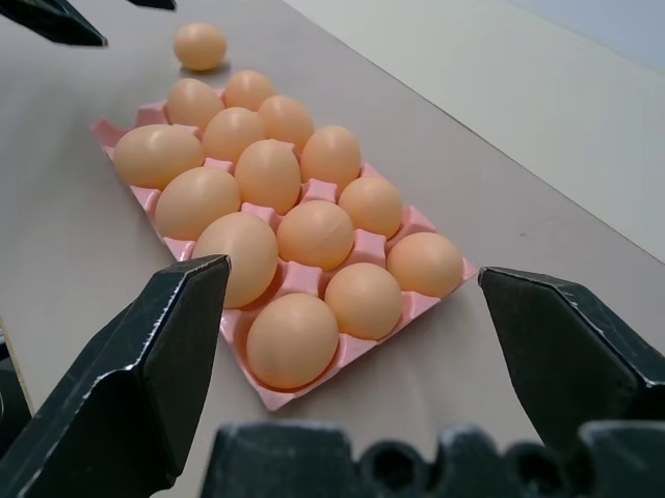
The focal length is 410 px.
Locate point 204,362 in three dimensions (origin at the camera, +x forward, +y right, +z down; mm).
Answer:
(82, -24, 23)

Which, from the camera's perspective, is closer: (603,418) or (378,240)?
(603,418)

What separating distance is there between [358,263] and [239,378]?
3.18 inches

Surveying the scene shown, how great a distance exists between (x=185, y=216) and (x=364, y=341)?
11.2 cm

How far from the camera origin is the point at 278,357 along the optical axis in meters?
0.177

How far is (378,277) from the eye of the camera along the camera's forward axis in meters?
0.201

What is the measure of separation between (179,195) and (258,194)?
4.5 centimetres

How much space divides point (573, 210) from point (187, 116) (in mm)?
300

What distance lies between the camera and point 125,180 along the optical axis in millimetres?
244

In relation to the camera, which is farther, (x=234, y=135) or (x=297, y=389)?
(x=234, y=135)

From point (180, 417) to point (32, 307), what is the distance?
18.7cm

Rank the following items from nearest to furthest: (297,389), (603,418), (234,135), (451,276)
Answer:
(603,418) < (297,389) < (451,276) < (234,135)

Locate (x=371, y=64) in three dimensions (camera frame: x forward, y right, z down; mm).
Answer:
(460, 50, -207)

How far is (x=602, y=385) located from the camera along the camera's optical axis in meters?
0.063

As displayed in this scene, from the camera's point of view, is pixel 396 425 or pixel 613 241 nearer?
pixel 396 425

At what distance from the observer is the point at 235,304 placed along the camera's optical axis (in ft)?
0.637

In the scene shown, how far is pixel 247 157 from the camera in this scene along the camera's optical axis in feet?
0.807

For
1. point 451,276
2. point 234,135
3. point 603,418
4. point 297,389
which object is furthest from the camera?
point 234,135

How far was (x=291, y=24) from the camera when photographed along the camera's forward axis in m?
0.510

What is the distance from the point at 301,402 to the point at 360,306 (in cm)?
5.2

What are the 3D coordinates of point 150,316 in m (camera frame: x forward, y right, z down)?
(0.064, -0.028, 0.011)

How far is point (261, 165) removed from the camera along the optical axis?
0.242 metres

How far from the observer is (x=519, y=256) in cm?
27.6
